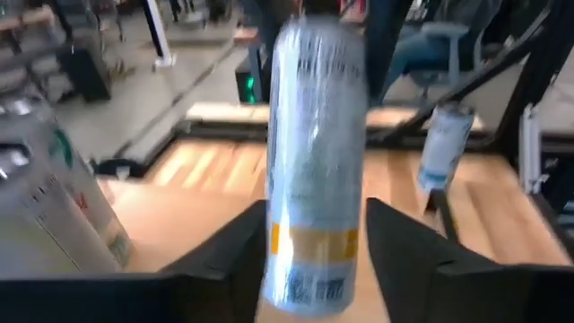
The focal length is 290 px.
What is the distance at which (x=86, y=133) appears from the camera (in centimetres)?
256.9

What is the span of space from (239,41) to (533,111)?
1394 mm

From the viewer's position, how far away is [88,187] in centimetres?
21.9

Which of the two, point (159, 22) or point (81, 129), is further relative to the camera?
point (159, 22)

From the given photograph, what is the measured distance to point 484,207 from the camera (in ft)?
1.57

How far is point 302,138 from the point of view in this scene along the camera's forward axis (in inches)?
3.96

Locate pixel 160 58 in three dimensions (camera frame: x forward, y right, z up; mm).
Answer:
(3920, -1746, 1426)

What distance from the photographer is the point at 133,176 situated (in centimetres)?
59.4

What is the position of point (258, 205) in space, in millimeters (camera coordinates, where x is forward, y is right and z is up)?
(97, -10, -14)

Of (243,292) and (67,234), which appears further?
(67,234)

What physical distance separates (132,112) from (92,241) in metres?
3.09

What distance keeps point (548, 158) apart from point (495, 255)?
0.30 metres

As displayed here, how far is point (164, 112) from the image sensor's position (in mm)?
2803

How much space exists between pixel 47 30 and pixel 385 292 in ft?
13.86

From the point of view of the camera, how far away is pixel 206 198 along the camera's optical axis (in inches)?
12.99

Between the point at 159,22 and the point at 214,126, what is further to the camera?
the point at 159,22

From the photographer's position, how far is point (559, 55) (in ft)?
1.51

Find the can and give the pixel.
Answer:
[313, 153]
